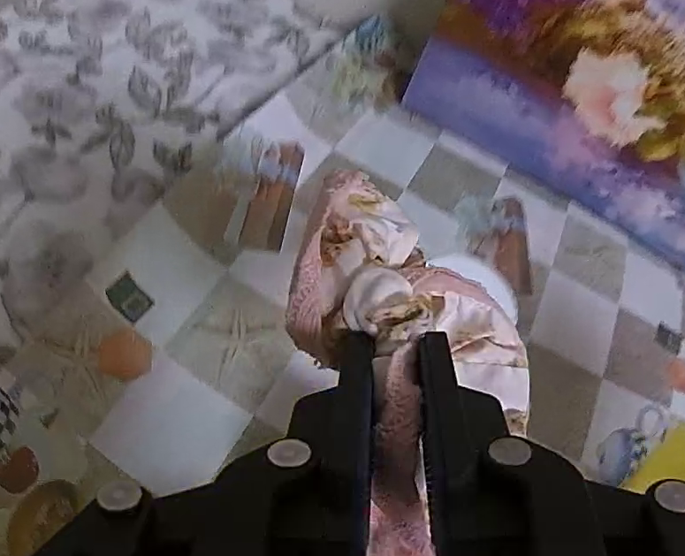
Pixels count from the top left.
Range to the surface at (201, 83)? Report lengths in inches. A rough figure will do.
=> About 16 in
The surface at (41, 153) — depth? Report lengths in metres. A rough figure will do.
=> About 0.34 m
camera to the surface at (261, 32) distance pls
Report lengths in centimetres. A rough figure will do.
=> About 47 cm
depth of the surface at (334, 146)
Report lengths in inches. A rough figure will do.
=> About 16 in
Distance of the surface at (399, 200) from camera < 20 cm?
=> Nope
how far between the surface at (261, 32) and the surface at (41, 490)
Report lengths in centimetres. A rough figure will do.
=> About 42 cm
